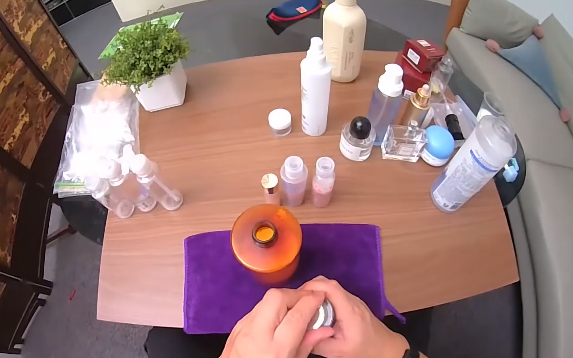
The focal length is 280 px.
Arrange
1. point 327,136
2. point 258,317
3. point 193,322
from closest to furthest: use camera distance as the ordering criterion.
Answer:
point 258,317 → point 193,322 → point 327,136

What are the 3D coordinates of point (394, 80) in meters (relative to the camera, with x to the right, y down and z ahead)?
(0.156, -0.142, 0.364)

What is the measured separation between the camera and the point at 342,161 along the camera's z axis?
0.467m

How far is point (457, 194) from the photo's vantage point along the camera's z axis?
1.198ft

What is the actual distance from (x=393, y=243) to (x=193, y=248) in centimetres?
30.1

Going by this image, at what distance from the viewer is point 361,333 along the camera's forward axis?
0.886 ft

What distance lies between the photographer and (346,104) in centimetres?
55.4

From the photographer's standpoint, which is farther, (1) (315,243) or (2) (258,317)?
(1) (315,243)

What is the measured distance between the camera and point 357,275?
37.2cm

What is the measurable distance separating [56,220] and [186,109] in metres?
1.037

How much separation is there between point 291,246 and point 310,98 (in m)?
0.246

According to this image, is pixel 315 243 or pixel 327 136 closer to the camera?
pixel 315 243

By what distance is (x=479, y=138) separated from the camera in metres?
0.286

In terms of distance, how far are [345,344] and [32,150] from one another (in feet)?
4.792

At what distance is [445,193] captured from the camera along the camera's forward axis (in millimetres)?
390

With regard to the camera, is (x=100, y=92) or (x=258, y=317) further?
(x=100, y=92)

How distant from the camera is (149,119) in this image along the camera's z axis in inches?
21.53

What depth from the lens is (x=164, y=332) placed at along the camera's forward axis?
1.409ft

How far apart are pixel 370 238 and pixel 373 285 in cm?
6.9

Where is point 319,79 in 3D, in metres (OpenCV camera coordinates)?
(0.051, -0.144, 0.389)

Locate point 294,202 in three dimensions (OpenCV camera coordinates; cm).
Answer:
(1.1, 3.4, 41.7)

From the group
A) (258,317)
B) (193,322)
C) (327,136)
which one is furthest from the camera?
(327,136)

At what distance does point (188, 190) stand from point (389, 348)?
1.267ft
